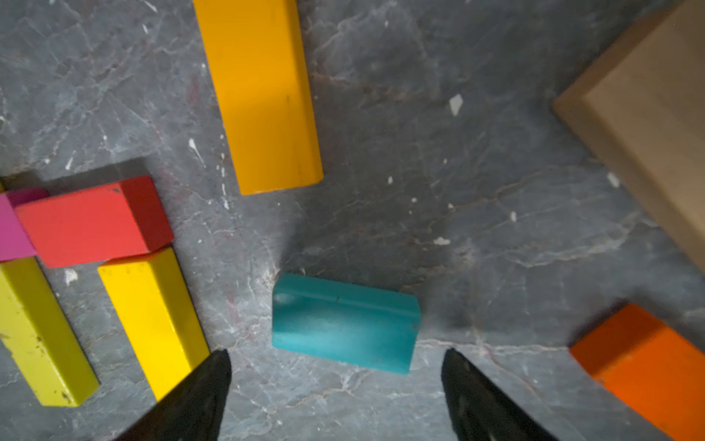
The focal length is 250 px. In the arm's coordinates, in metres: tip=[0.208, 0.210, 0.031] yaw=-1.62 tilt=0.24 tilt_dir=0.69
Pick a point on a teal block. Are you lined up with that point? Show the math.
Teal block: pixel (342, 322)
Going straight down, the gripper lands at: (348, 344)
Offset right in the image ≈ -0.002 m
Offset up in the image ≈ 0.010 m
Image right, in the arm's axes = (cos(yaw), sin(yaw)) = (cos(-1.62), sin(-1.62)) = (-0.049, -0.999)
Image up, in the arm's axes = (-sin(yaw), cos(yaw)) = (0.999, -0.049)
Move = offset right × image right + offset up × image up = -0.002 × (-0.049, -0.999) + 0.010 × (0.999, -0.049) = (0.010, 0.002) m
Target = tip + move = (0.208, 0.210) + (0.010, 0.002) = (0.218, 0.212) m
Distance to move = √(0.010² + 0.002²) = 0.010 m
Lined up (within 0.02 m)? 0.010 < 0.02, so yes
